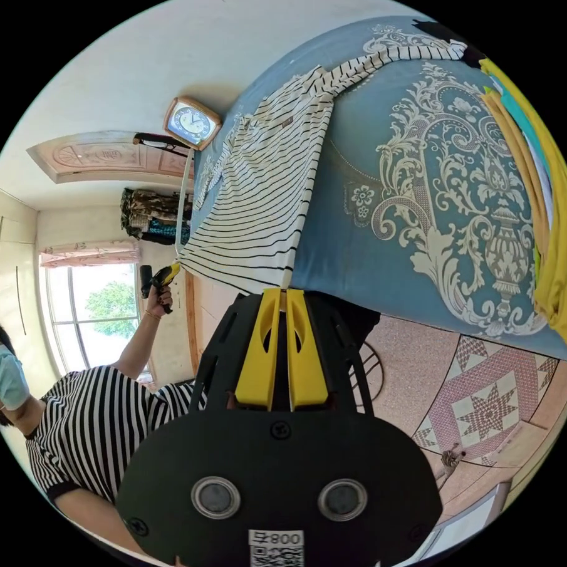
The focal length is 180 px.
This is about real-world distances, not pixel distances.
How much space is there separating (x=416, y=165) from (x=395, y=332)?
0.754 m

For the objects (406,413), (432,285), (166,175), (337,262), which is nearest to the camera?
(432,285)

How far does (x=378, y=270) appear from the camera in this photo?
0.868 feet

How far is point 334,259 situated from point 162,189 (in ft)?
9.483

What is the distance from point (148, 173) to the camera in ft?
5.529

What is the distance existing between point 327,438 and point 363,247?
0.296 m

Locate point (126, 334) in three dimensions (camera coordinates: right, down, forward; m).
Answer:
(-3.390, 1.025, 2.732)

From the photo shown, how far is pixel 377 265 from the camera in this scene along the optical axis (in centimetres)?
26.5

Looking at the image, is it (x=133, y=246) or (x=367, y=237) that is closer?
(x=367, y=237)

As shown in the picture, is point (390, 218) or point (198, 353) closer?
point (390, 218)

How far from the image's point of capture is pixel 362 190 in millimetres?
282

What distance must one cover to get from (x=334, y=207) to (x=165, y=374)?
15.648 ft

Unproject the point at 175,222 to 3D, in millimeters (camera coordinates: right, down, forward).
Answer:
(-1702, -983, 2374)

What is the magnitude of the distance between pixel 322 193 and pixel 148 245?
142.34 inches

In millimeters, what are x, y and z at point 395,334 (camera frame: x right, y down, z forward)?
(547, 241, 724)

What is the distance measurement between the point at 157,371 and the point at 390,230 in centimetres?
479.3

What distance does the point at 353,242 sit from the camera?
0.298 m

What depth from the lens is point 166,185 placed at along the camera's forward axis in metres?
1.982

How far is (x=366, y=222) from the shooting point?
27.8cm

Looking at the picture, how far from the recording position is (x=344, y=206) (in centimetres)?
30.9

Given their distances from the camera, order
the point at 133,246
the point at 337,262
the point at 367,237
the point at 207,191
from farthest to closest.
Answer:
the point at 133,246 > the point at 207,191 > the point at 337,262 > the point at 367,237

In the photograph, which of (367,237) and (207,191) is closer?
(367,237)

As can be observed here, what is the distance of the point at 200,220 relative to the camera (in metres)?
1.036
